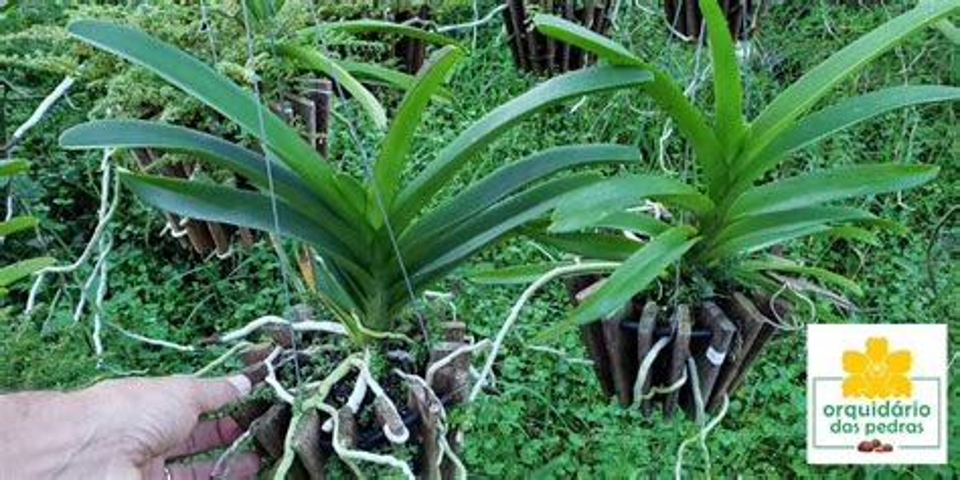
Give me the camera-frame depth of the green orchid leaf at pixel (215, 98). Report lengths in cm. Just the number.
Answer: 101.3
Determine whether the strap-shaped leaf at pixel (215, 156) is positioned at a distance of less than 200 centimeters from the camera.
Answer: Yes
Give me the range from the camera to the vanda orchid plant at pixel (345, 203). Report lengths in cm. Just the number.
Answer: 104.8
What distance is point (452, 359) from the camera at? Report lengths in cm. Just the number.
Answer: 101.9
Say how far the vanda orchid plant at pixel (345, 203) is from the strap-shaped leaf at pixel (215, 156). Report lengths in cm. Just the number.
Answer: 9.7
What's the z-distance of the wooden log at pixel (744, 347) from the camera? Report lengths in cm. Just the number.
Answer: 113.0
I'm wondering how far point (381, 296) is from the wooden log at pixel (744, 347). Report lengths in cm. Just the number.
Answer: 28.3
